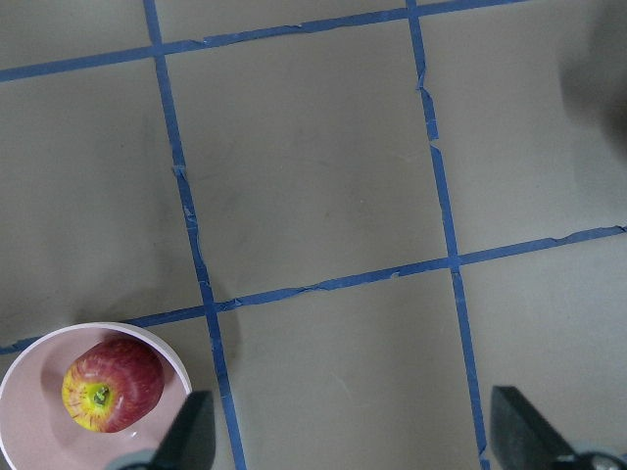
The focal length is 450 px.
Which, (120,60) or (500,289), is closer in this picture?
(120,60)

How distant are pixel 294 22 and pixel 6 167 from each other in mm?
284

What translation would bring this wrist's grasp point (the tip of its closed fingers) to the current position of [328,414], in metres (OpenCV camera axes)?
(-0.002, 0.113, 0.268)

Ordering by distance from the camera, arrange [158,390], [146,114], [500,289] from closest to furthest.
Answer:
[158,390], [146,114], [500,289]

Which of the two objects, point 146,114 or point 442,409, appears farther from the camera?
point 442,409

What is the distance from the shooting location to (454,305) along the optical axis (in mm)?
433

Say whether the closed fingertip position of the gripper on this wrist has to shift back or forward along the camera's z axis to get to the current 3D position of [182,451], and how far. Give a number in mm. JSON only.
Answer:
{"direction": "back", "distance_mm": 47}

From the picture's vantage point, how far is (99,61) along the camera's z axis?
15.52 inches

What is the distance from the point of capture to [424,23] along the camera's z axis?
416 mm

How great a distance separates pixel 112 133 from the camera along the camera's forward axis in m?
0.40

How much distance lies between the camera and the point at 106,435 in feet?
1.36

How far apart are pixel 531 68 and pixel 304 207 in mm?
252

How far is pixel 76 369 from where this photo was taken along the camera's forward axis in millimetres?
349

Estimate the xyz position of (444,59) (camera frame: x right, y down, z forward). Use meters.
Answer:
(0.116, -0.160, 0.419)

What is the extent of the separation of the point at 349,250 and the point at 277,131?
0.13m

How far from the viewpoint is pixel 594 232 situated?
1.444 ft

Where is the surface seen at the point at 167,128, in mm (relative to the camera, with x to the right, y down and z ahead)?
(-135, -92, 402)

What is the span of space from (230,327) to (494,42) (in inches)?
14.21

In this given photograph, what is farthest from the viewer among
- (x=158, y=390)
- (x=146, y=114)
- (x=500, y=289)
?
(x=500, y=289)

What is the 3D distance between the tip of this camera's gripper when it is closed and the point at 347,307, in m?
0.27

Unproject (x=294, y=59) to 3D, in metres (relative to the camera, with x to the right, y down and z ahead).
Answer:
(-0.023, -0.156, 0.408)

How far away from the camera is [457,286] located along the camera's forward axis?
432 mm

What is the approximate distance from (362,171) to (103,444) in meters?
0.35

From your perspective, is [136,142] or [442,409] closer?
[136,142]

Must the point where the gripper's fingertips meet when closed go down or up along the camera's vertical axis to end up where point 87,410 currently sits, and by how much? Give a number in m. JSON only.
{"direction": "down", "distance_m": 0.077}

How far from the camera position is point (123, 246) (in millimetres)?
405

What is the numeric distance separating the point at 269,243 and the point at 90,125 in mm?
188
